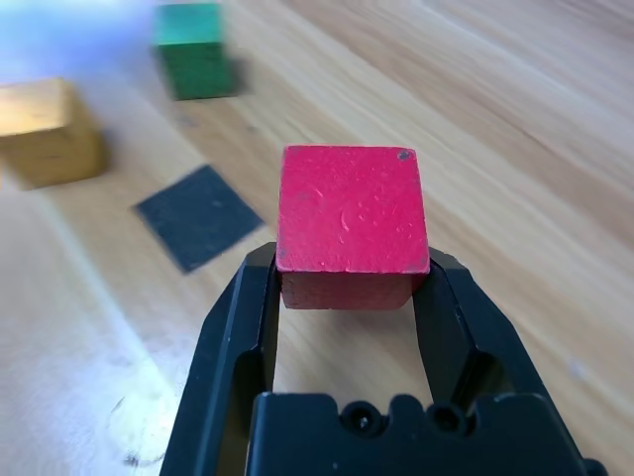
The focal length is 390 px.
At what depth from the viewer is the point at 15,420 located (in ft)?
0.516

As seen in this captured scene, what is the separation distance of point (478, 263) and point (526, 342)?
4.4 centimetres

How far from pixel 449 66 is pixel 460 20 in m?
0.068

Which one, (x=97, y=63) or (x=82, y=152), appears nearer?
(x=82, y=152)

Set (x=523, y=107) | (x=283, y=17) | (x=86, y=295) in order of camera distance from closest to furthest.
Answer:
(x=86, y=295) → (x=523, y=107) → (x=283, y=17)

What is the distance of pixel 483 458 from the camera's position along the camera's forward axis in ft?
0.179

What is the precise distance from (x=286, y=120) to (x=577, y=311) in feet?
0.646

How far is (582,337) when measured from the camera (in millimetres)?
183

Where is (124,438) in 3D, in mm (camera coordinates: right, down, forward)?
(-75, 81, 155)

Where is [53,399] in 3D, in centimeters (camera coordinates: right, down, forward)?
(-10.8, 6.8, 16.2)

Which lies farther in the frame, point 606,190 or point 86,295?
point 606,190

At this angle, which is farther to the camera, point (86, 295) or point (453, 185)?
point (453, 185)

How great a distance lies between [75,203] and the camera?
0.705 ft

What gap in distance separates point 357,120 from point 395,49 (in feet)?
0.292

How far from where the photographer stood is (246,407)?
0.079m

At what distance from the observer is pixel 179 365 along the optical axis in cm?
17.1

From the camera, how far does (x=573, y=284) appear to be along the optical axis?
0.650ft

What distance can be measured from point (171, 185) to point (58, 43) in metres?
0.172

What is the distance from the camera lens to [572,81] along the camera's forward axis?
28.7 centimetres

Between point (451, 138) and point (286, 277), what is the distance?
19.3 centimetres

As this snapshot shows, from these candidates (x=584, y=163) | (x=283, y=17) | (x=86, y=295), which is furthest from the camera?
(x=283, y=17)

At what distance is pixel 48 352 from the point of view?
6.77 inches

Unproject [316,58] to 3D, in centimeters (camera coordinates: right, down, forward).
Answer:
(0.4, -13.5, 29.2)
